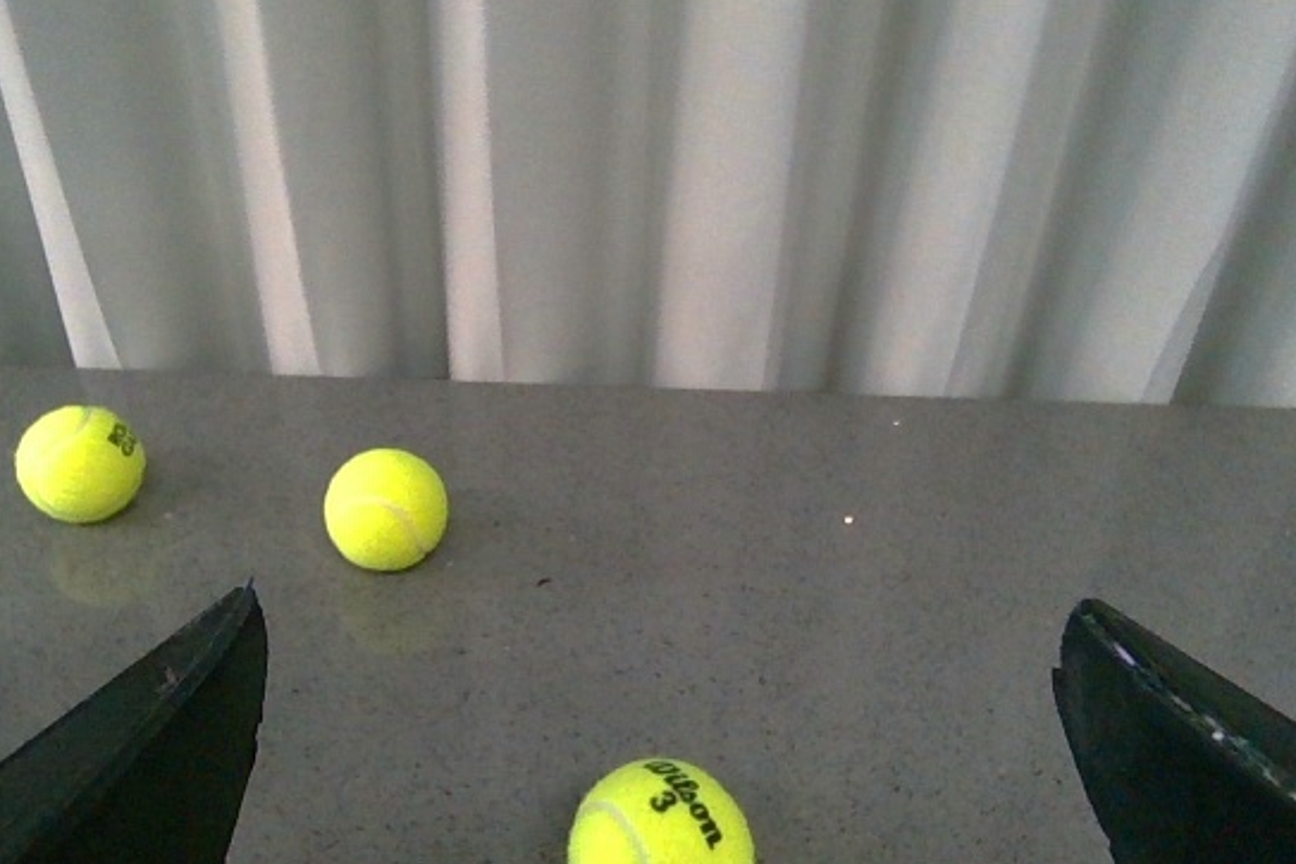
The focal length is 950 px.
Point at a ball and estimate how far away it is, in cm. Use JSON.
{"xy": [659, 843], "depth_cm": 32.4}
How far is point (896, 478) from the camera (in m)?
0.625
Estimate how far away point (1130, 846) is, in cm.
8.7
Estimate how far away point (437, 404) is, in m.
0.700
